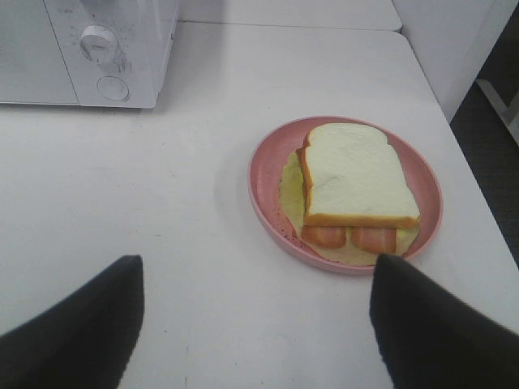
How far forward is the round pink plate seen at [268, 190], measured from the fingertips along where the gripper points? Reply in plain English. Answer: Ignoring sideways offset, the round pink plate seen at [268, 190] is ahead of the fingertips along the gripper's pointing direction by 0.312 m.
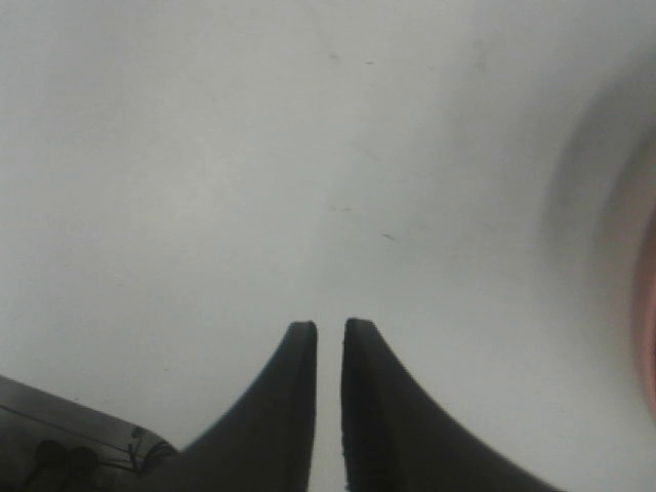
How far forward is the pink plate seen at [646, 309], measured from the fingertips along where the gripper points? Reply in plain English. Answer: Ignoring sideways offset, the pink plate seen at [646, 309] is ahead of the fingertips along the gripper's pointing direction by 0.090 m.
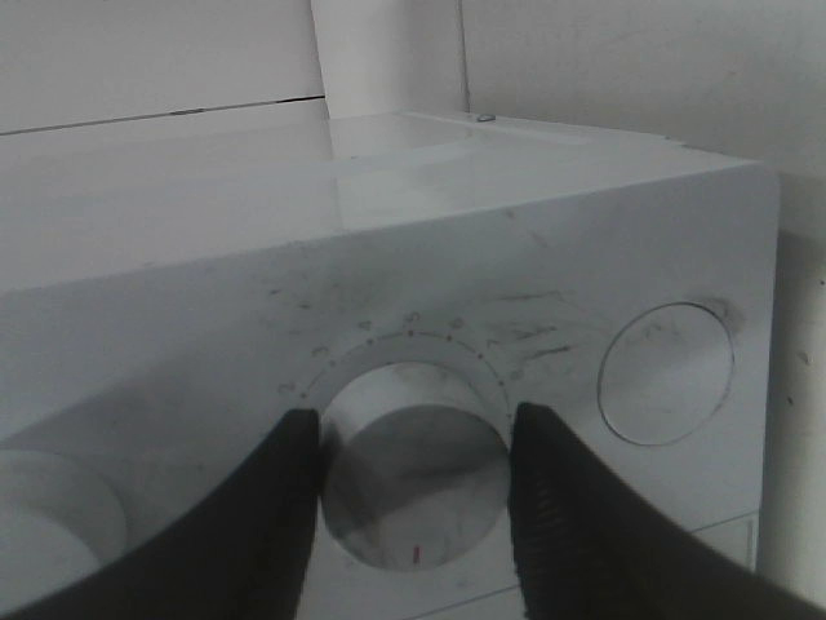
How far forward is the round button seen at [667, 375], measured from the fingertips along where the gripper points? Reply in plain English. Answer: Ignoring sideways offset, the round button seen at [667, 375] is ahead of the fingertips along the gripper's pointing direction by 0.030 m.
